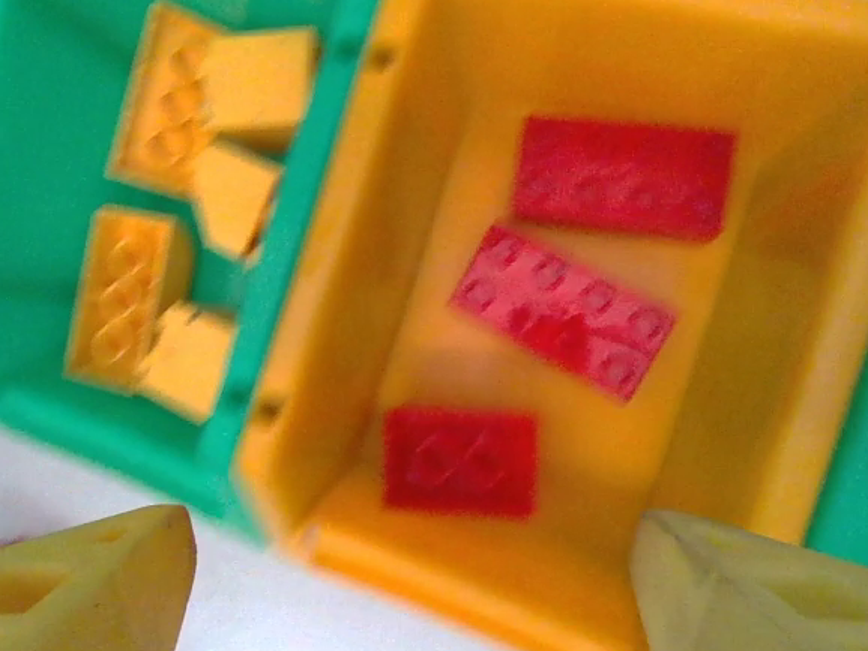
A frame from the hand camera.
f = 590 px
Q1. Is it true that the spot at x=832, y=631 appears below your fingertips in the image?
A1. yep

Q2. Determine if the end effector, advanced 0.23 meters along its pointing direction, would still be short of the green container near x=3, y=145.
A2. nope

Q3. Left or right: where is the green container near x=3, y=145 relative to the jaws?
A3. left

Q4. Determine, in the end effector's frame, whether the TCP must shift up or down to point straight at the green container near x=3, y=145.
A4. up

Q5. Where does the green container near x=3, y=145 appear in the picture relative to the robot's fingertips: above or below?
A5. above

